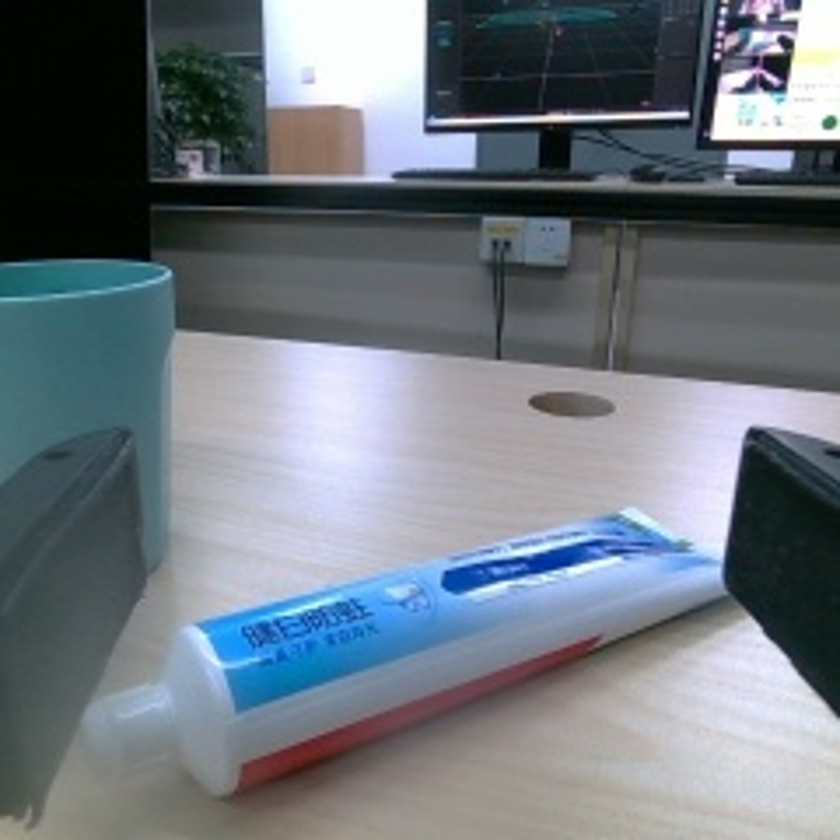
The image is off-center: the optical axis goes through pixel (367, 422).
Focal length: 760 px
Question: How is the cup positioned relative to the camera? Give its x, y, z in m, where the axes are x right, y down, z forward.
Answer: (-0.092, -0.022, 0.209)

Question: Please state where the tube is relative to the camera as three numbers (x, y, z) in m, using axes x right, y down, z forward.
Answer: (-0.014, 0.056, 0.167)

